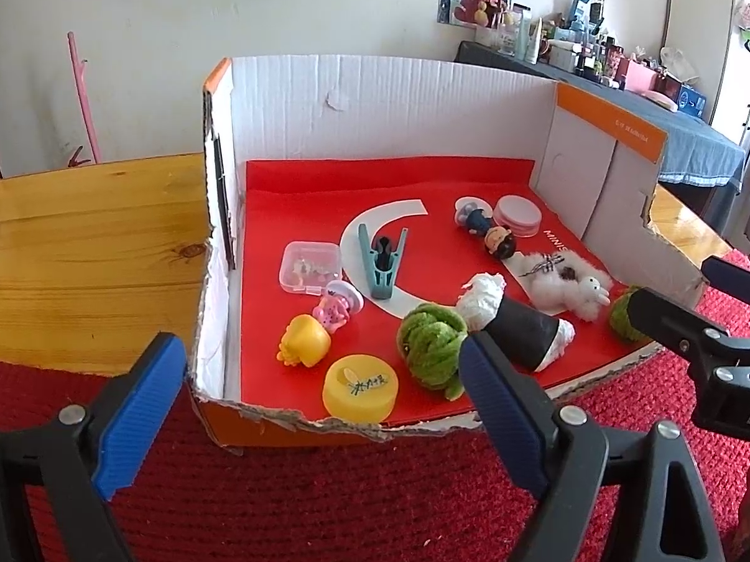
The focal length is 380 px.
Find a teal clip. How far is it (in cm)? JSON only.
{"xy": [381, 260], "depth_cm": 22.0}
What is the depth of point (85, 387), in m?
0.146
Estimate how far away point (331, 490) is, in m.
0.121
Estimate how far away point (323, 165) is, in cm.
28.4
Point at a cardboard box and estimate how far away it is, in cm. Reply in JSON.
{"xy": [595, 156], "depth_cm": 23.6}
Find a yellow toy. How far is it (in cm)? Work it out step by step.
Position in the image: (305, 341)
Opposite edges: (293, 365), (318, 320)
Apparent size = √((318 - 293)² + (365 - 320)²) = 51 px
Real size ≈ 2.3 cm
Depth = focal length · real size / apparent size = 380 · 2.3 / 51 = 17.1 cm
